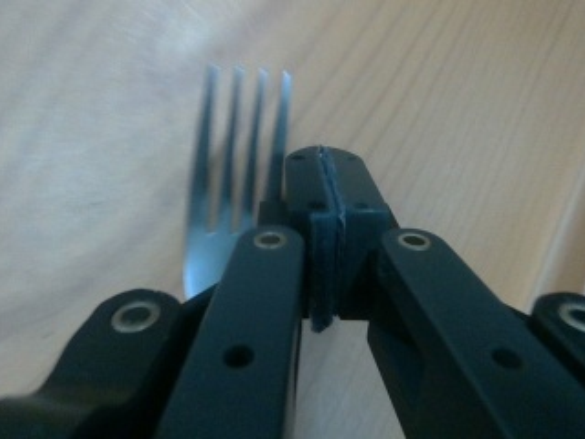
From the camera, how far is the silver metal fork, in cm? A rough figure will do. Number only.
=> 10
